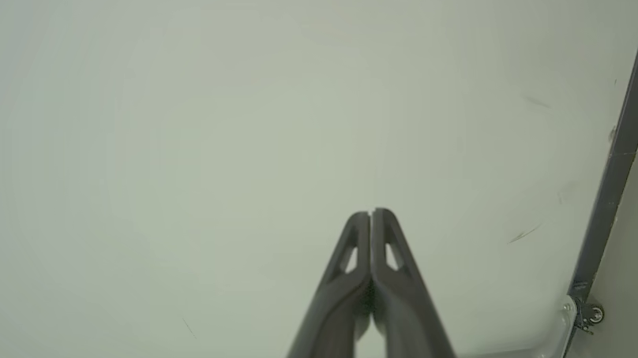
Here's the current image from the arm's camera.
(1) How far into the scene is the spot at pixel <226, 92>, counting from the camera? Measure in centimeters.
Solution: 54.6
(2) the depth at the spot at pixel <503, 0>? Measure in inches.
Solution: 19.1
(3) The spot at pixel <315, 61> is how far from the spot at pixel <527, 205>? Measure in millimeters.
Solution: 432
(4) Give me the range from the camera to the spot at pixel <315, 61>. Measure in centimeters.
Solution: 52.4
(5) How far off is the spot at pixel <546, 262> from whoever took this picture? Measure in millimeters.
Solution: 718
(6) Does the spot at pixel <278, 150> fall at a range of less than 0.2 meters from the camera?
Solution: no
